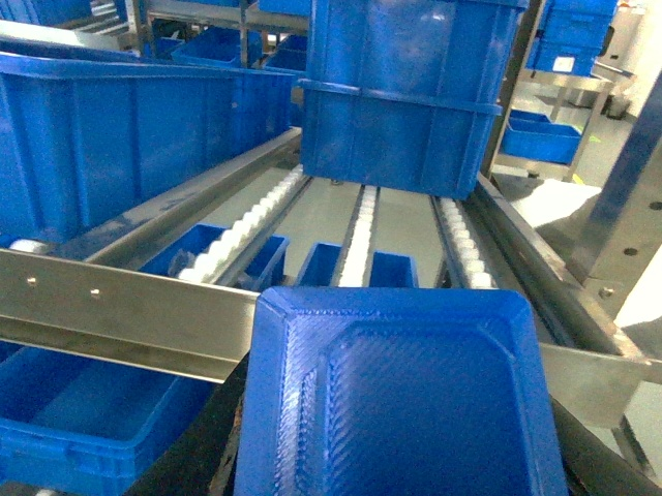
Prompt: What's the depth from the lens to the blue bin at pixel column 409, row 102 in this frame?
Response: 71.3 centimeters.

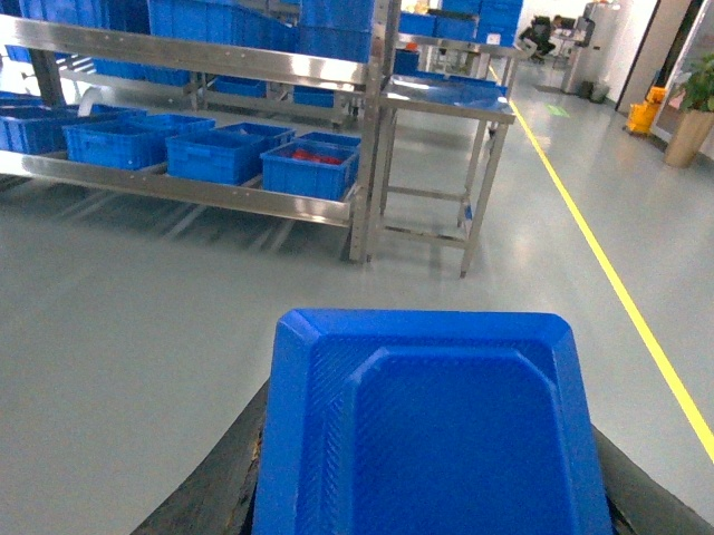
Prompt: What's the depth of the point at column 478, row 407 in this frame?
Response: 6.5 centimeters.

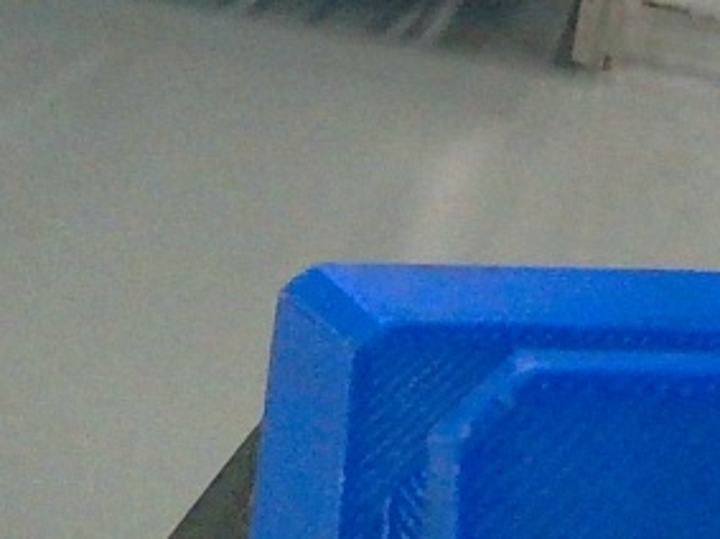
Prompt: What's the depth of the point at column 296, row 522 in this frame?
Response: 6.7 centimeters.

